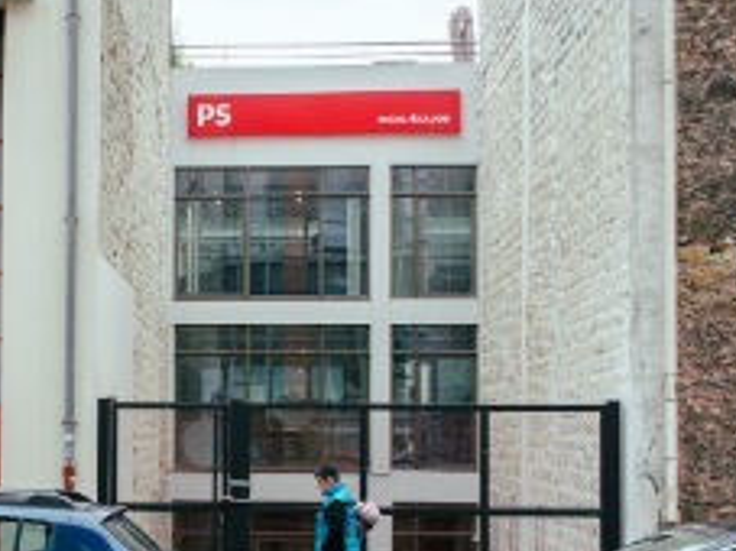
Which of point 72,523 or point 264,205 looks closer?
point 72,523

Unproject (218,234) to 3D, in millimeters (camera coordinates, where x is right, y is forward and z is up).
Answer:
(-3174, 27599, 856)

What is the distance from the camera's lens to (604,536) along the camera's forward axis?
45.0 feet

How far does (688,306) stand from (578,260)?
3.23m

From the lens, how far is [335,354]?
28.2 m

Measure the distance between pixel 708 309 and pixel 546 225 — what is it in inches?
230

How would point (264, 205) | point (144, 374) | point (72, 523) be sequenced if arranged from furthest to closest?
point (264, 205) > point (144, 374) > point (72, 523)

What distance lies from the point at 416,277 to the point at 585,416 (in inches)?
515

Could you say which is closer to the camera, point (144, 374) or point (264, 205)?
point (144, 374)

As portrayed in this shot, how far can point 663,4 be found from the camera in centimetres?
1372

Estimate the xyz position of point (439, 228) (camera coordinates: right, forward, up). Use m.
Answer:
(1.38, 27.61, 0.94)

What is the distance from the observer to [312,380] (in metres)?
28.2

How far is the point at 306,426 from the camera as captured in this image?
23333 millimetres

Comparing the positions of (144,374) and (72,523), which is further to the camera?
(144,374)

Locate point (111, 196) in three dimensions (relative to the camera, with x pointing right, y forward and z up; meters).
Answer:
(-3.04, 15.30, 0.95)

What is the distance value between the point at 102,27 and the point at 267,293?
14.0m

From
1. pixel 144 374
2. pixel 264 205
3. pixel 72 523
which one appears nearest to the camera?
pixel 72 523

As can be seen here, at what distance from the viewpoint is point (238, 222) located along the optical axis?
27.7 meters

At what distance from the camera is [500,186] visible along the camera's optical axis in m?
23.9

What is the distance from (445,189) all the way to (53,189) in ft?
49.3

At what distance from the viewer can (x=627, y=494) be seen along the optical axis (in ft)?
44.0

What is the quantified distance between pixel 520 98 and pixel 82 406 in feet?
34.5

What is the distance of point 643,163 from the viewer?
533 inches
